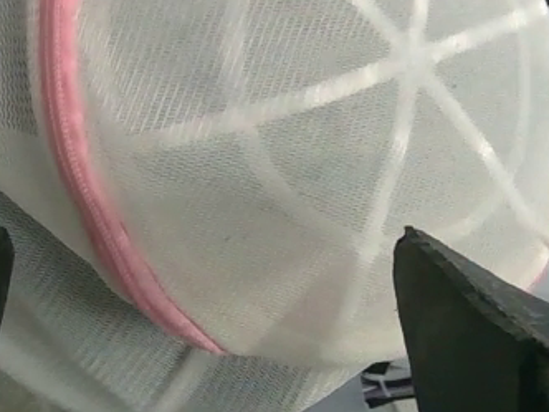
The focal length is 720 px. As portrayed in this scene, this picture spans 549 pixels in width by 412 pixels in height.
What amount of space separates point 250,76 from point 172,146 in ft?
0.071

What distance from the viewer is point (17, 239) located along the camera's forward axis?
16.2 cm

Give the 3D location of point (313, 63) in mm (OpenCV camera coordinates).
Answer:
(8, -31, 152)

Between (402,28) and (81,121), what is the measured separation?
0.074 meters

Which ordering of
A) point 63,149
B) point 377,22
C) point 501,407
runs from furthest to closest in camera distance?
point 377,22 → point 63,149 → point 501,407

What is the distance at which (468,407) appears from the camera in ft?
0.347

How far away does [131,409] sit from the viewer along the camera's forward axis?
0.185 metres

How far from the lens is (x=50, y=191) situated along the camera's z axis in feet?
0.473

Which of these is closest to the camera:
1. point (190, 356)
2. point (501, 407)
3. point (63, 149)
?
point (501, 407)

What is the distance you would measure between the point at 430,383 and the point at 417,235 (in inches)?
1.11

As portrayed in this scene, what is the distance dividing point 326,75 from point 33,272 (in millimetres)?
82

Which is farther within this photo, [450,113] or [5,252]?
[450,113]

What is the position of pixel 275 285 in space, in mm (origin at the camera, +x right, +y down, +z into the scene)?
(0, 18, 163)

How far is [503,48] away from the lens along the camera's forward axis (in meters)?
0.179

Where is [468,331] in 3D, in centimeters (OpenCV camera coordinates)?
(2.7, 1.8, 10.5)

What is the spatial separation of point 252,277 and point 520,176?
7.6 cm

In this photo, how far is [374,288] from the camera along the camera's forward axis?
170mm

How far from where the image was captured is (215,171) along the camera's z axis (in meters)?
0.149

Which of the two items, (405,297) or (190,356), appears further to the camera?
(190,356)

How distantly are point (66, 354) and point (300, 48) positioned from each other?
0.309 ft

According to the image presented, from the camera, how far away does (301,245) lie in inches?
6.33

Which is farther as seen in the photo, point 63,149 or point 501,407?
point 63,149

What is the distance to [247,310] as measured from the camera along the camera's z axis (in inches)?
6.44
